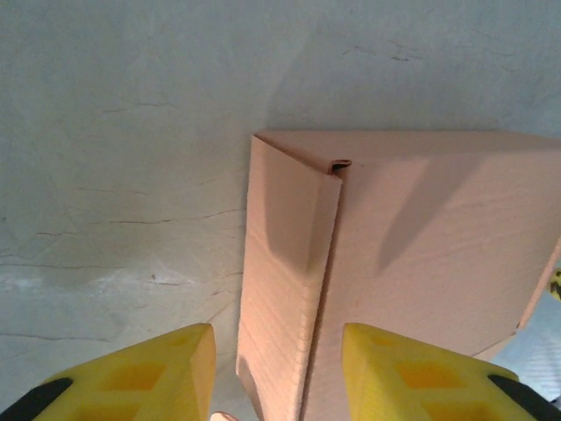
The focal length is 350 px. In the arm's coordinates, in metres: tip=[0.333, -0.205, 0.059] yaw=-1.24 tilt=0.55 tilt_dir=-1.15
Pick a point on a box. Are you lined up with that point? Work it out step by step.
Box: at (419, 236)
Where the gripper would land: (252, 311)
Error right in the picture ≈ 0.047 m
Error up in the picture ≈ 0.021 m
Picture right, in the arm's axes = (cos(yaw), sin(yaw)) = (cos(-1.24), sin(-1.24)) = (0.325, -0.946)
Picture up, in the arm's axes = (-sin(yaw), cos(yaw)) = (0.946, 0.325)
Move = error right × picture right + error up × picture up = 0.047 × (0.325, -0.946) + 0.021 × (0.946, 0.325) = (0.035, -0.038) m
New position = tip + move = (0.333, -0.205) + (0.035, -0.038) = (0.368, -0.243) m
Distance to move = √(0.035² + (-0.038)²) = 0.052 m
Lined up (within 0.02 m)? 0.052 ≥ 0.02, so no
